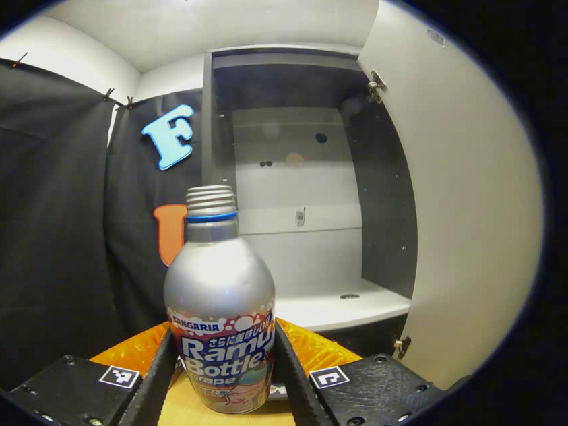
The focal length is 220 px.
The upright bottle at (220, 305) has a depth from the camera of 8 centimeters.
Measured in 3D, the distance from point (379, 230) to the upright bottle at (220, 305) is 49 centimeters.
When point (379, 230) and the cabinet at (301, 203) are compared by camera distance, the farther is the cabinet at (301, 203).
